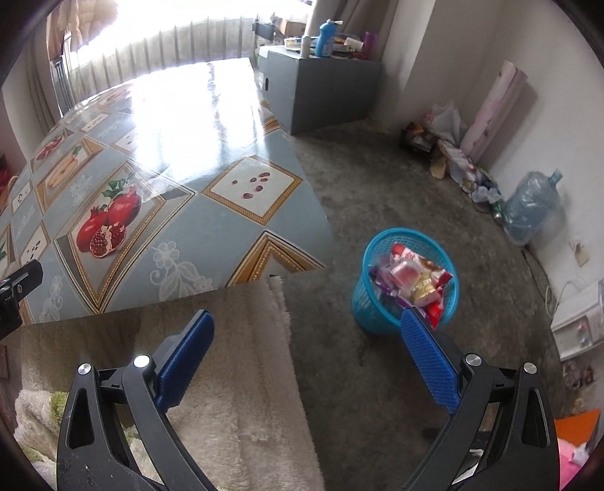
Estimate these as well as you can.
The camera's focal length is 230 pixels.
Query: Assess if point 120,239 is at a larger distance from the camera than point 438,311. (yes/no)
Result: no
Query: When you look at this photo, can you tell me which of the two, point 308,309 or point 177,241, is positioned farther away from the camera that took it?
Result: point 308,309
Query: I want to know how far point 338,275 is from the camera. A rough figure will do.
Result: 0.68 m
